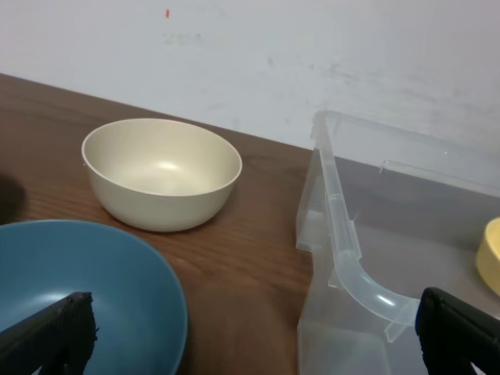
The TCP must translate sideways to align with the blue bowl seen at (x=9, y=269), by 17.6 centimetres to the left.
The approach depth from the fingertips to the blue bowl seen at (x=9, y=269) is about 12.4 centimetres.
The approach-axis offset between the TCP and the cream bowl seen at (x=165, y=167) is 33.5 centimetres.
For the fingers to line up with the cream bowl seen at (x=165, y=167), the hand should shift 10.9 centimetres to the left.
